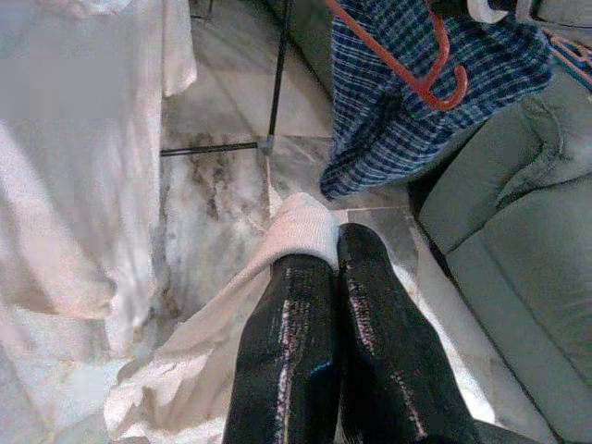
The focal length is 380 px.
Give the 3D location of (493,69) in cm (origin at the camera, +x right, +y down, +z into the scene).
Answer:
(22.2, -17.5, 42.6)

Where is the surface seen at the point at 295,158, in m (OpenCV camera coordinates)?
(-0.016, -0.199, 1.183)

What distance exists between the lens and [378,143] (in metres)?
0.586

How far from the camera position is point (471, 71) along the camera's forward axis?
44.4 cm

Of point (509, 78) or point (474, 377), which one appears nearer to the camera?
point (509, 78)

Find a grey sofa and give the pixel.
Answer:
[517,232]

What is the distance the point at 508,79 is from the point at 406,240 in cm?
79.7

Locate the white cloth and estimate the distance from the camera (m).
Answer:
(302, 227), 0.090 m

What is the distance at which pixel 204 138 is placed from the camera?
1077 millimetres

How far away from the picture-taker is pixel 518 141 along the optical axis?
858 mm

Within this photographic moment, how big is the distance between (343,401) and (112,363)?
2.616 feet

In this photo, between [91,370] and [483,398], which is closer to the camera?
[91,370]

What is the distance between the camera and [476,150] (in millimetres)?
943

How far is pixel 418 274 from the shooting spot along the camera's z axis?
1.116m

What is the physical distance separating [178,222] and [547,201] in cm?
86.5

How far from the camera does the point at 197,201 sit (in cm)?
98.0

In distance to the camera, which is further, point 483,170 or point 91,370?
point 483,170

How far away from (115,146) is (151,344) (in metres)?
0.502

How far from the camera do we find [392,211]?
122.1cm
